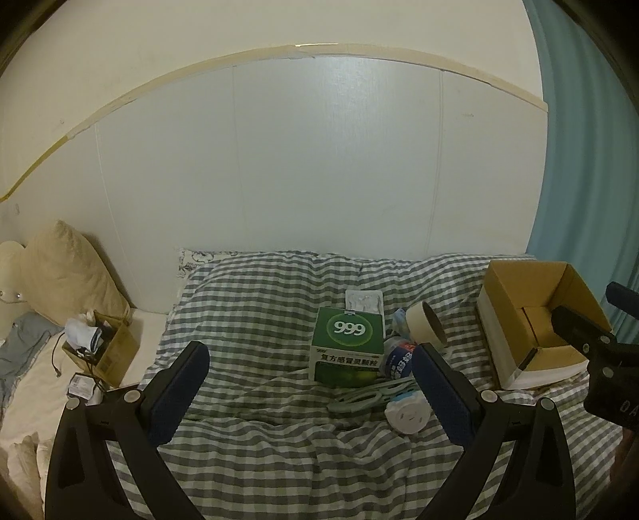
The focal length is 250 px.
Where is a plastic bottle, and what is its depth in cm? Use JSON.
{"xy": [397, 360], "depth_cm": 28.3}
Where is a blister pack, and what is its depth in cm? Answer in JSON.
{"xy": [364, 301], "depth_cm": 41.1}
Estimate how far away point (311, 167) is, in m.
0.42
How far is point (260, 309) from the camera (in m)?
0.38
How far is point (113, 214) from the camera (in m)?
0.47
